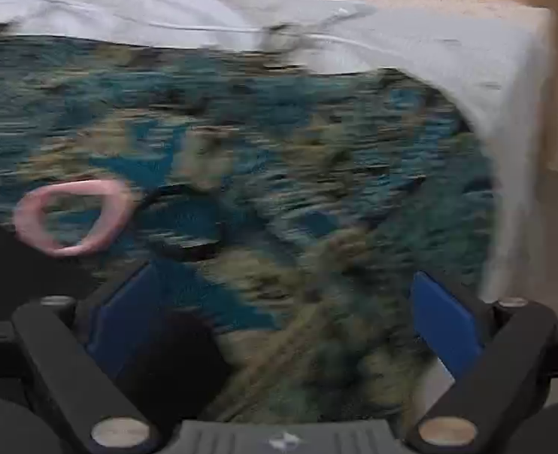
Between the spot at pixel (241, 89) and the spot at pixel (417, 111), what's closest to the camera? -> spot at pixel (417, 111)
Find which of the spot at pixel (134, 196) and the spot at pixel (497, 28) lies farther from the camera. -> spot at pixel (497, 28)
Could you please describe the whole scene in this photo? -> A gripper with dark fingers and blue pads is held over a mottled teal, green and tan surface that looks like fabric. A pink ring-shaped object and a dark ring lie next to each other on it, and white material runs along the top and right side. The image is somewhat blurry, and black shapes fill part of the lower left.
Which one is more distant from the lens: the spot at pixel (193, 121) or the spot at pixel (194, 355)? -> spot at pixel (193, 121)
Quick one: the point @ (293, 123) or the spot at pixel (313, 349), which is farther out from the camera? -> point @ (293, 123)
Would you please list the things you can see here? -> I can see a gripper with blue pads, a pink ring, a dark ring, a patterned surface, white material and some black shapes.
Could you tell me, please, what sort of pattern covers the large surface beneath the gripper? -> Mottled teal, green and tan patches
